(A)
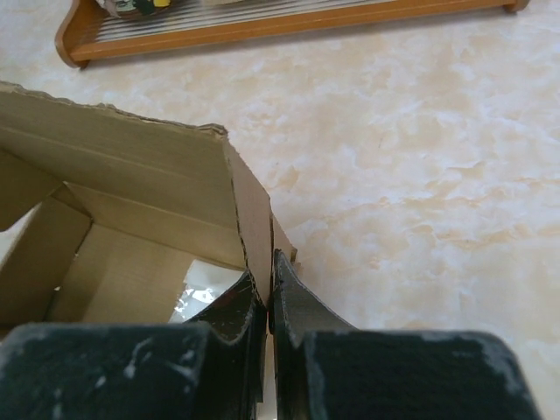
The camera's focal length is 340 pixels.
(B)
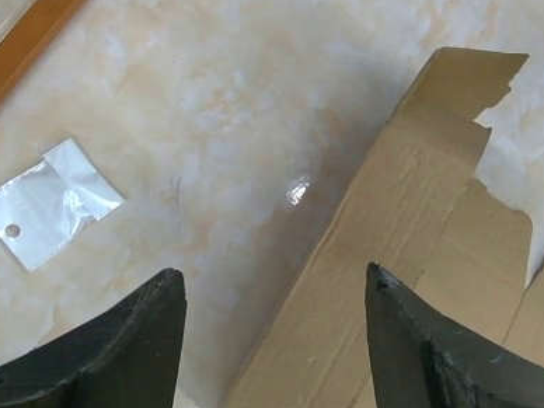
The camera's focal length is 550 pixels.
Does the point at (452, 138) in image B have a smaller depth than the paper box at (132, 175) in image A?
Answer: no
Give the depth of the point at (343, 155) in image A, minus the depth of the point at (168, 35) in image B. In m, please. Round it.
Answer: -0.07 m
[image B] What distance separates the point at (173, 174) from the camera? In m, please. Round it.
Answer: roughly 0.34 m
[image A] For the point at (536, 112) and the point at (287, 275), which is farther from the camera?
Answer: the point at (536, 112)
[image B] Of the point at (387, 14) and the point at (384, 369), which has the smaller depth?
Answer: the point at (384, 369)
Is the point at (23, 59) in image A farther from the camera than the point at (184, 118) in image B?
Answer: yes
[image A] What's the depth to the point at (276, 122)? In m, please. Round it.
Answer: roughly 0.32 m
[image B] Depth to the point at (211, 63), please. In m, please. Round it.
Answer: roughly 0.36 m
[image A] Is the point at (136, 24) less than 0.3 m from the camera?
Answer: no
